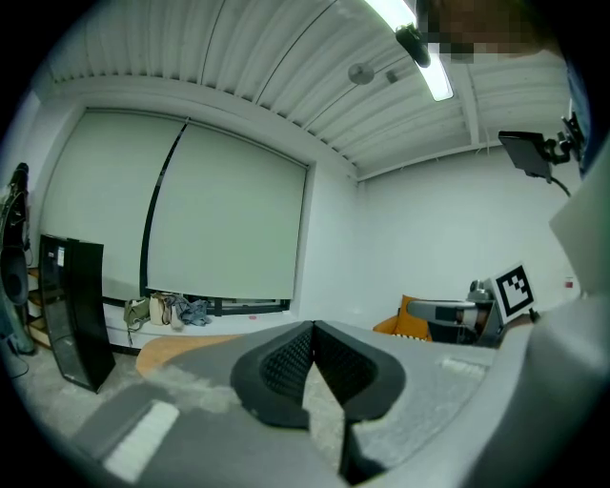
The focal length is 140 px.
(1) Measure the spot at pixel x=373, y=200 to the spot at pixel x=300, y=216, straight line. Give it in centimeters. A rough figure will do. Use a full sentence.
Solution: Measured in 3D, the distance from the spot at pixel x=373, y=200 to the spot at pixel x=300, y=216 is 124 centimeters.
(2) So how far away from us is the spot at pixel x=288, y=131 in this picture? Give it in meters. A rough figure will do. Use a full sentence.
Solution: The distance between the lens and the spot at pixel x=288, y=131 is 1.55 meters.
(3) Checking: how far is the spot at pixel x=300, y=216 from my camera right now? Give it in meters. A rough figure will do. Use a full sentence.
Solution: The distance from the camera to the spot at pixel x=300, y=216 is 1.91 meters.
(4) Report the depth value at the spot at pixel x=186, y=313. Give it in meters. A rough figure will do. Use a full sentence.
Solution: The camera sees the spot at pixel x=186, y=313 at a depth of 1.02 meters.
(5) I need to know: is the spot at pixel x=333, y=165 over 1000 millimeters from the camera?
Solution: Yep.
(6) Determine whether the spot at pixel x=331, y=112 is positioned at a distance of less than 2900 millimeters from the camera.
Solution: Yep.
